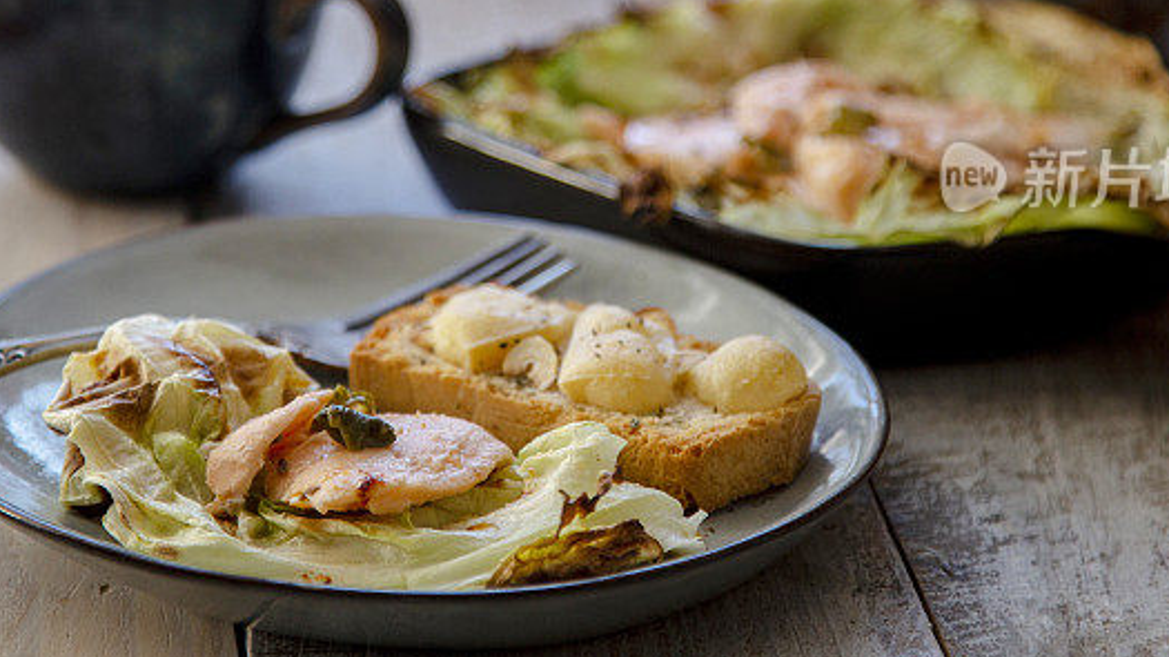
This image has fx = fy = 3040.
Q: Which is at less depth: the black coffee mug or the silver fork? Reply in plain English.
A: The silver fork is closest.
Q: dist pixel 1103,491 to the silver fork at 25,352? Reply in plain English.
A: ~0.251 meters
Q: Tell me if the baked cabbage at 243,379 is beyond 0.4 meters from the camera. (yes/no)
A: Yes
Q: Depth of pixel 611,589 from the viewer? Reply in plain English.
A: About 0.609 meters from the camera.
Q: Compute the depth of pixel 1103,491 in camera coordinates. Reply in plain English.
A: The camera is 0.712 meters from pixel 1103,491.
